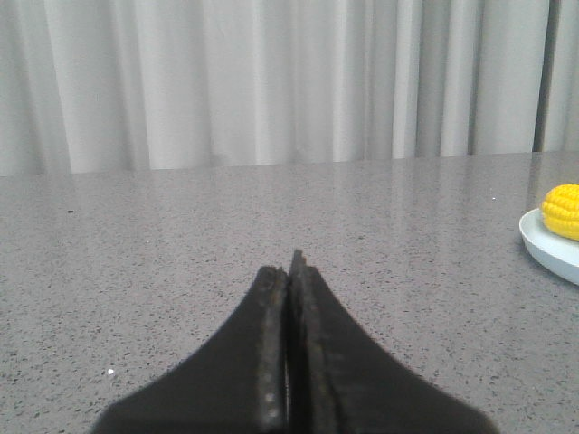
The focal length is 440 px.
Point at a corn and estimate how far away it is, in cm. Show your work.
Position in the image: (559, 207)
Opposite edges: (560, 185), (560, 234)
Size in pixels = 234 - 185 = 49 px
True size ≈ 4.5 cm
Depth = focal length × true size / size in pixels = 440 × 4.5 / 49 = 40.4 cm
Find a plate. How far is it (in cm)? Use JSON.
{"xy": [557, 258], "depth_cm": 32.9}
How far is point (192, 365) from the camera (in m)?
0.071
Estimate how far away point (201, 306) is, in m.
0.324
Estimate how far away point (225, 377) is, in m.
0.067
